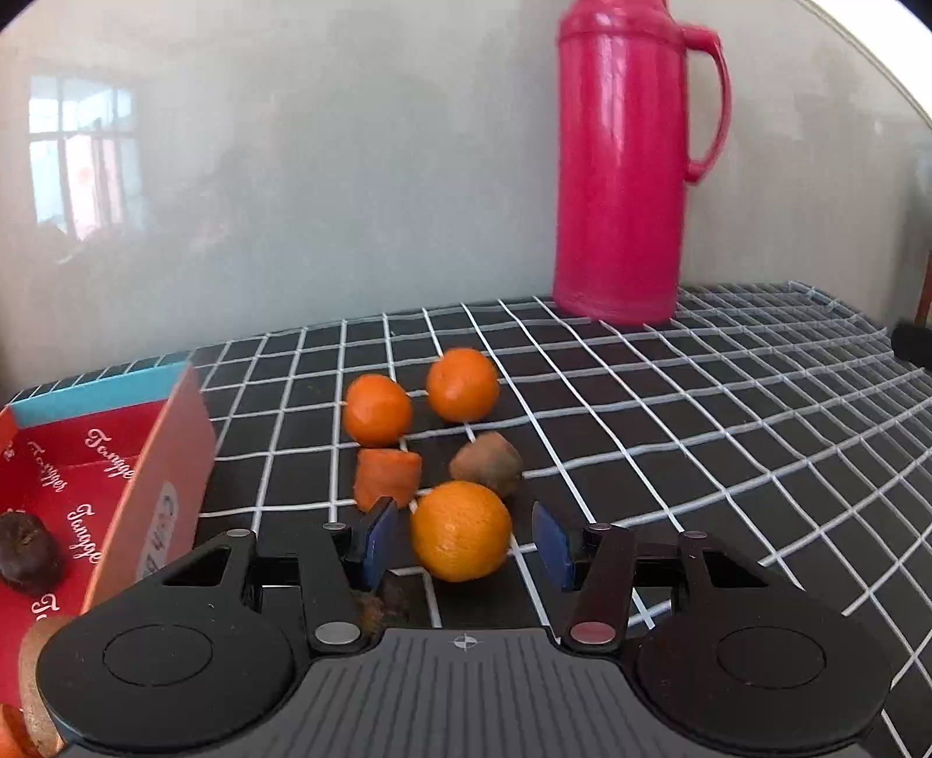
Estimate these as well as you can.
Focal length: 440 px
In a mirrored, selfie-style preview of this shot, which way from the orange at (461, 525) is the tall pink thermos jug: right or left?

left

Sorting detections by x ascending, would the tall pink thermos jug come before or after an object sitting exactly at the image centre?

after

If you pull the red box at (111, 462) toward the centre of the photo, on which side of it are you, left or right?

right

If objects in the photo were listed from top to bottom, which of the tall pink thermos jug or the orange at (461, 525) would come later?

the orange

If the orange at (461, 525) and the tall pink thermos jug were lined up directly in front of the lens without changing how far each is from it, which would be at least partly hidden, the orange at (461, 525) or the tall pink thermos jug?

the tall pink thermos jug

